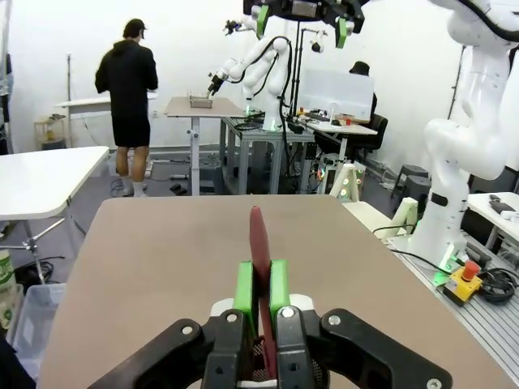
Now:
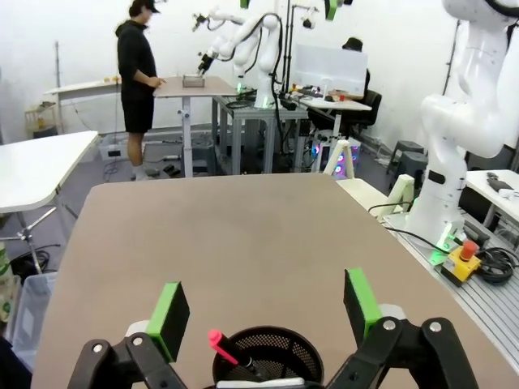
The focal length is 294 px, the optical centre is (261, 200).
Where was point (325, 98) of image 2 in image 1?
[332, 122]
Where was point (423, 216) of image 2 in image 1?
[426, 238]
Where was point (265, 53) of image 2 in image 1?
[274, 75]
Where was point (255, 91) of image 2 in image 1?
[263, 113]
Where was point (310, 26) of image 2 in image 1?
[318, 50]
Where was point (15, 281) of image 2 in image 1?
[18, 290]
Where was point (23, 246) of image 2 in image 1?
[28, 256]
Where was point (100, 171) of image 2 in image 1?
[108, 187]
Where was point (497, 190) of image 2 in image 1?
[499, 212]
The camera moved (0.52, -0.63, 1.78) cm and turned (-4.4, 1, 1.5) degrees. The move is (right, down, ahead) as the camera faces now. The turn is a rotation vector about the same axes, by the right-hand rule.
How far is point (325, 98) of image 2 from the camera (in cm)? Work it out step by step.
Match in image 1: (332, 122)
Lens distortion: too large to triangulate
Depth ~ 245.8 cm
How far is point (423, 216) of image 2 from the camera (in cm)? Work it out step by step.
Match in image 1: (426, 238)
Lens distortion: too large to triangulate
Depth ~ 70.7 cm
